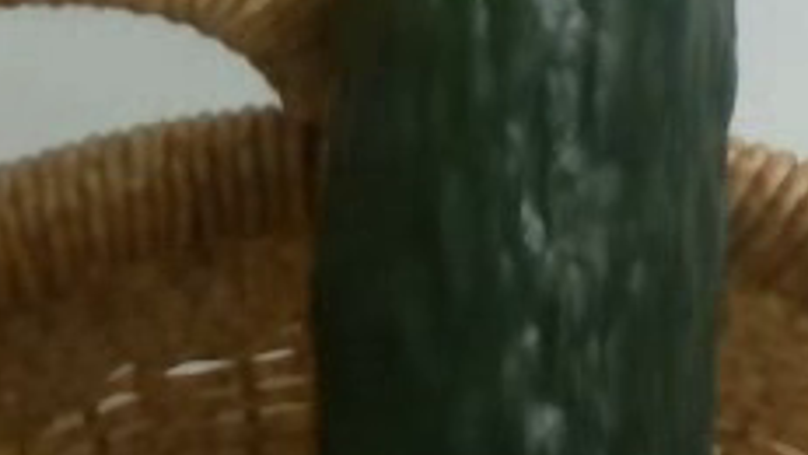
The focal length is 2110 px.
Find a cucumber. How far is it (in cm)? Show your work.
Pixel: (522, 222)
Endpoints: (317, 260), (723, 272)
Size in pixels = sqrt((723 - 317)**2 + (272 - 260)**2) = 406 px
True size ~ 3.2 cm
Depth = focal length * true size / size in pixels = 2110 * 3.2 / 406 = 16.6 cm
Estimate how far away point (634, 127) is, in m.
0.160
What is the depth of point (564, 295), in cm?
15.7
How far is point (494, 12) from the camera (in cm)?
16.0
